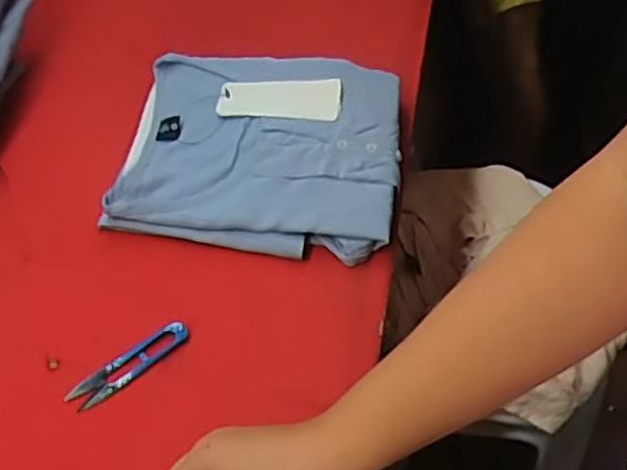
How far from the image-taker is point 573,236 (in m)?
0.372

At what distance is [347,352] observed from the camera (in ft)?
1.822

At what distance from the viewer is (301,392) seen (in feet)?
1.753

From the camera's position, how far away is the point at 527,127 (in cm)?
141.1

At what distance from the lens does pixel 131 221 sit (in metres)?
0.624

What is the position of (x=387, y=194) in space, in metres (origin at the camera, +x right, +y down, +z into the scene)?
(0.068, -0.037, 0.627)

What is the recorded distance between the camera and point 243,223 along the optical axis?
2.016ft

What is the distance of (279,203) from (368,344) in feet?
0.499

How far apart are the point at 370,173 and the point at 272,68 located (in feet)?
0.516

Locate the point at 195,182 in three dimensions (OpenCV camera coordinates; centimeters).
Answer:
(-11.0, -4.9, 64.0)

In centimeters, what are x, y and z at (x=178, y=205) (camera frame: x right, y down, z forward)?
(-12.4, -2.7, 62.8)

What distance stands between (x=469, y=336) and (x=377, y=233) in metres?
0.230

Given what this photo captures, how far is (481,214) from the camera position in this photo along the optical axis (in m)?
0.888

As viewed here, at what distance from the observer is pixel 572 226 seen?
0.372m

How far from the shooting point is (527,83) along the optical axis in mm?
1331

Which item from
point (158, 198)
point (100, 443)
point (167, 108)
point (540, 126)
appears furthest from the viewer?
point (540, 126)

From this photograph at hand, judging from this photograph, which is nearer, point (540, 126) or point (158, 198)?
point (158, 198)

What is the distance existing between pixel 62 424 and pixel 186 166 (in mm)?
255

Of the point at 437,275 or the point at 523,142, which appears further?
the point at 523,142

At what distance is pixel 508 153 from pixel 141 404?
1110 millimetres

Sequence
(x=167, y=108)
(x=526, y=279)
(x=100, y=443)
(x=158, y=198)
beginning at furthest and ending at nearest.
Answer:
(x=167, y=108) → (x=158, y=198) → (x=100, y=443) → (x=526, y=279)

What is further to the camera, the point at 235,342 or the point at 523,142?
the point at 523,142

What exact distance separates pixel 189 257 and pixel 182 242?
0.054ft
